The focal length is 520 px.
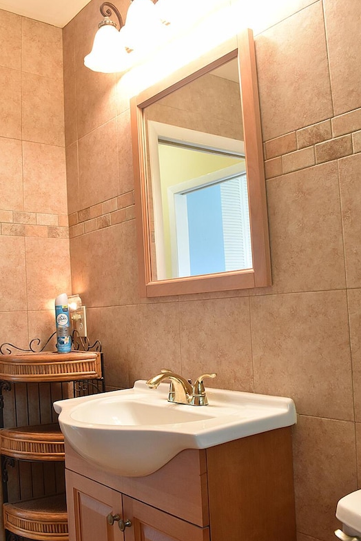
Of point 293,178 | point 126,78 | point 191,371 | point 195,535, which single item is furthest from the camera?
point 126,78

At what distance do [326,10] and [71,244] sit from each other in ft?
4.70

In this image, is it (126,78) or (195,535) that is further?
(126,78)

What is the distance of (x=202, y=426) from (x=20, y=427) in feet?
3.92

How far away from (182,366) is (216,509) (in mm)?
609

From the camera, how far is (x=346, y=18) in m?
1.25

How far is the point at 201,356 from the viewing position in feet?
5.36

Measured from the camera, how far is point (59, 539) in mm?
1784

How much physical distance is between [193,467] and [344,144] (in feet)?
2.70

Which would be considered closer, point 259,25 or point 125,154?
point 259,25

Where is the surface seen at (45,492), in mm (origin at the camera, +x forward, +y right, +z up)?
(2128, -555, -915)

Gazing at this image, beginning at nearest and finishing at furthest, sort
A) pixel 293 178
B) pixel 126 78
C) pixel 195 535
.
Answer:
1. pixel 195 535
2. pixel 293 178
3. pixel 126 78

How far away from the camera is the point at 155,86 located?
5.92 feet

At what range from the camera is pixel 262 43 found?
146 cm

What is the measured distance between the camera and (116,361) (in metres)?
2.04

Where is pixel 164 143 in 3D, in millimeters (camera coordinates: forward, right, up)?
(1793, -53, 435)

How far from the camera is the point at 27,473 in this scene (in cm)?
210

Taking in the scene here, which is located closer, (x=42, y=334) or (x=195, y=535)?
(x=195, y=535)

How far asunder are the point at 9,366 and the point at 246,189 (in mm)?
1104

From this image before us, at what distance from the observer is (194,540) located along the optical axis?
3.72 feet

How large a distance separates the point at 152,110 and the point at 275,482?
127cm

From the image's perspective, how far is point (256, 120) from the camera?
1.44 metres

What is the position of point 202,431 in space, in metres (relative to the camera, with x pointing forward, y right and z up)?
(1.12, 0.05, -0.35)
